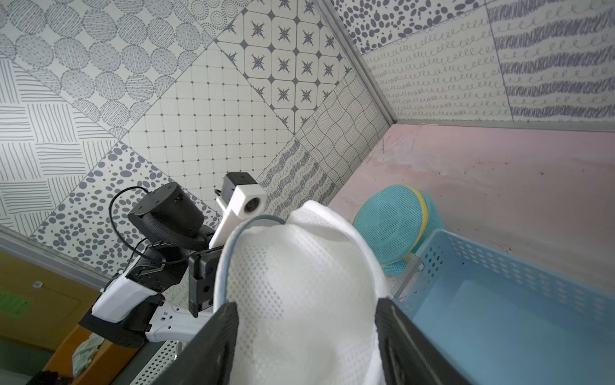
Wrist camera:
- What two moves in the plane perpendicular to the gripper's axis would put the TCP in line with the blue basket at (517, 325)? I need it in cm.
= 31.6 right / 22.6 down
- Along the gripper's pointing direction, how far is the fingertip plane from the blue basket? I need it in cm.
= 14.2
